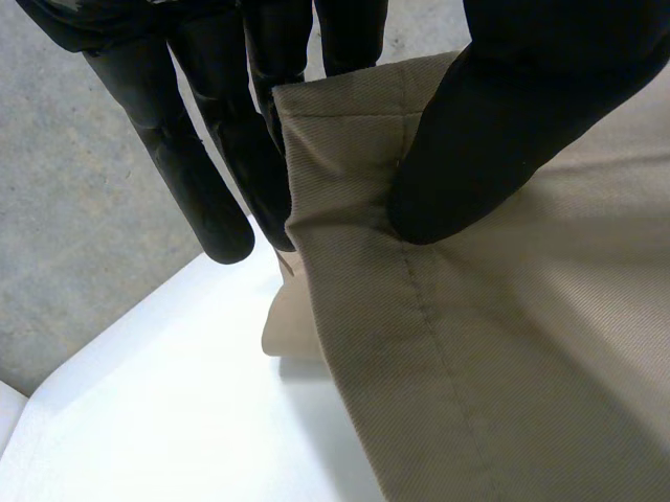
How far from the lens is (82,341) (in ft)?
1.971

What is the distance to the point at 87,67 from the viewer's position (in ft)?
1.694

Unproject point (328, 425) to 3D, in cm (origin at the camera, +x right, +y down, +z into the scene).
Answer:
(-0.5, 11.1, 26.6)

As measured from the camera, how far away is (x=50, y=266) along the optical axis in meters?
0.560

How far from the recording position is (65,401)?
0.499 m

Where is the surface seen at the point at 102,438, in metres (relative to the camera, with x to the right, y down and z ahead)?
(-0.227, 0.180, 0.396)

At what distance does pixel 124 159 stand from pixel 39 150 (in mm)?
97

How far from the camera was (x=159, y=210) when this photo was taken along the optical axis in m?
0.597

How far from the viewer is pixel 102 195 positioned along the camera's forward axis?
1.843 feet

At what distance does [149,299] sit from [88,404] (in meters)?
0.175

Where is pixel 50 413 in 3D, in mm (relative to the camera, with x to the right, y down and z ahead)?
(-345, 193, 493)

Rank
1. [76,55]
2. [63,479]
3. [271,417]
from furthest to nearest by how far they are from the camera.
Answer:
[76,55] > [63,479] > [271,417]

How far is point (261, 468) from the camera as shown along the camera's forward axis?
267mm

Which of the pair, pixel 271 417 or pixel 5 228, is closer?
pixel 271 417

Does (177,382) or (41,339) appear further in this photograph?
(41,339)

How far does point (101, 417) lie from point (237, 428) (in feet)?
0.698

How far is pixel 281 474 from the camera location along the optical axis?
254mm

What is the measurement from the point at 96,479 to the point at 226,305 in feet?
0.657

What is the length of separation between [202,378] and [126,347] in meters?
0.200

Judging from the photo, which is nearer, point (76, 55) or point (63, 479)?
point (63, 479)

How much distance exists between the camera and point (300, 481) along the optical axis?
0.793ft

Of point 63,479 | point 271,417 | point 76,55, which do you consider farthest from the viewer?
point 76,55

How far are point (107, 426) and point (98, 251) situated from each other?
26.8 centimetres
